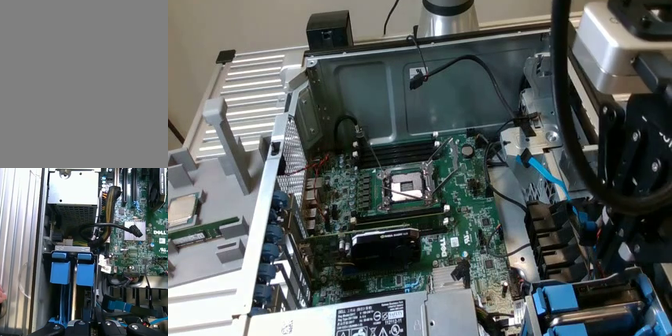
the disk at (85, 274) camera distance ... 0.18 meters
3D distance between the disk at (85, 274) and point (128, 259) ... 0.17 meters
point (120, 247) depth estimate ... 0.33 meters
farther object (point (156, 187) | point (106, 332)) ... point (156, 187)
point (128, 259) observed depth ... 0.32 meters
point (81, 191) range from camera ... 0.19 meters
